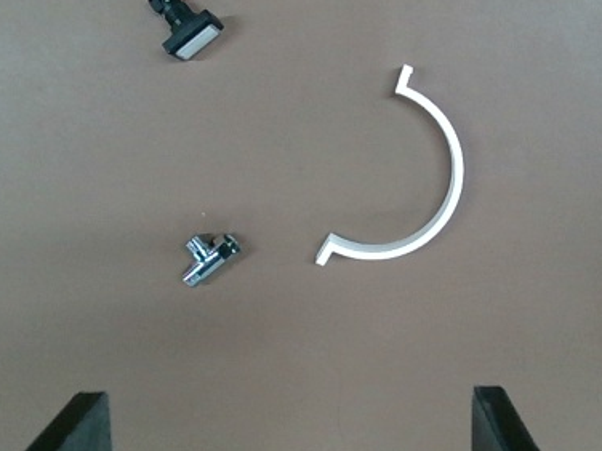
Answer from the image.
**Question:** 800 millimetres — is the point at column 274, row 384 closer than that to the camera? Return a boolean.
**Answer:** True

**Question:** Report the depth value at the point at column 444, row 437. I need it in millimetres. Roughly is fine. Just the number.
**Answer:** 609

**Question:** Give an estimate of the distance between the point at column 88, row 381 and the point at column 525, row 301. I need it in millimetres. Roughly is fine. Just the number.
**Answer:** 428

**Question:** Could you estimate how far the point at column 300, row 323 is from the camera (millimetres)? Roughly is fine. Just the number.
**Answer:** 600

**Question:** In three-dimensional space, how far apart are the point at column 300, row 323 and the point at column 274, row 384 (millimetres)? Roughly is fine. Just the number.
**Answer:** 67

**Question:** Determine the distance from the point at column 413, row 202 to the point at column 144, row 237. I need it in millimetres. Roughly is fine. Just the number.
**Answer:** 255

